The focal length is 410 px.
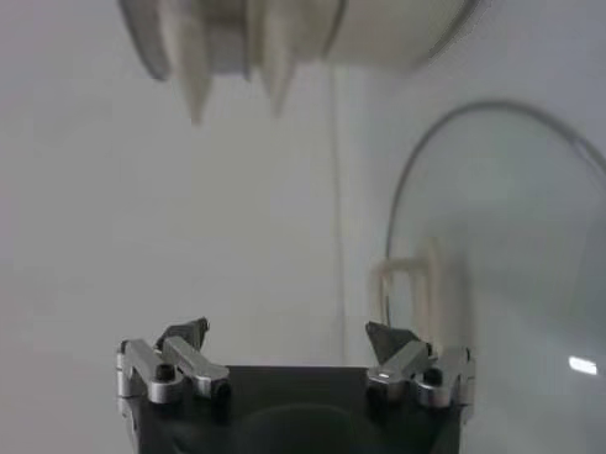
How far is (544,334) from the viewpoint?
226 millimetres

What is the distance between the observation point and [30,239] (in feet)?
1.838

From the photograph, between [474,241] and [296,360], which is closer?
[474,241]

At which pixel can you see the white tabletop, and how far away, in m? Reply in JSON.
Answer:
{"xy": [24, 221], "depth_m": 0.557}

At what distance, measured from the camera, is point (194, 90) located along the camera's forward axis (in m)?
0.267

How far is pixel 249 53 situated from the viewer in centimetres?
26.6

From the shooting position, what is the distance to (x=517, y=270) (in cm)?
24.1

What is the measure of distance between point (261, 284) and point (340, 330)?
140mm

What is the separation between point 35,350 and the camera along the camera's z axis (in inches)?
22.34

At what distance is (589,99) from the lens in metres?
0.190

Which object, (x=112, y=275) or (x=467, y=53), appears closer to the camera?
(x=467, y=53)

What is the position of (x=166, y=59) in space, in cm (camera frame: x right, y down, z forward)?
(-9.3, -11.3, 26.9)

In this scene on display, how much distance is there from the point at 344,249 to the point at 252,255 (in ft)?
0.450

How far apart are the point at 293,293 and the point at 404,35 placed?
416 millimetres

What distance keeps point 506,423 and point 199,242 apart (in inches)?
17.66

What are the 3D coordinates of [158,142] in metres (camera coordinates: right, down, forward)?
(-0.213, -0.124, 0.582)

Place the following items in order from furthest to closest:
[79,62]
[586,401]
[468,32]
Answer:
[79,62] > [468,32] > [586,401]

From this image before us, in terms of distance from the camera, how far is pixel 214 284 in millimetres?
599
